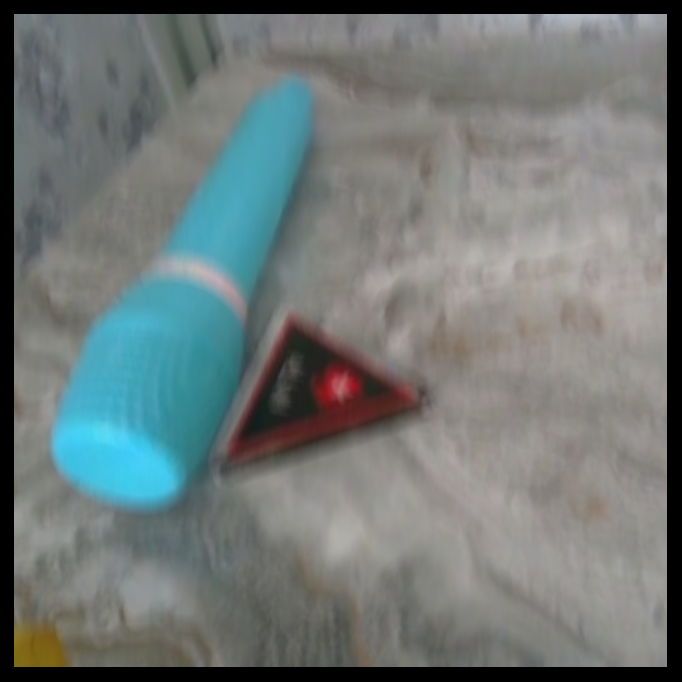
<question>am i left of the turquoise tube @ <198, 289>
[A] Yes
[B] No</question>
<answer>[B]</answer>
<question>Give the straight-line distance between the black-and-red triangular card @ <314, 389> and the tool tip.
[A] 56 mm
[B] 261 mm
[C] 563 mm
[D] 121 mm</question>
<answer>[D]</answer>
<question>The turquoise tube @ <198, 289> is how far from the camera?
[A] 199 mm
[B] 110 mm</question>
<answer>[A]</answer>
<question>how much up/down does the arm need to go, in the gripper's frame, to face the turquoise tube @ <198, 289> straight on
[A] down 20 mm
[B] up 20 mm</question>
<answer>[B]</answer>
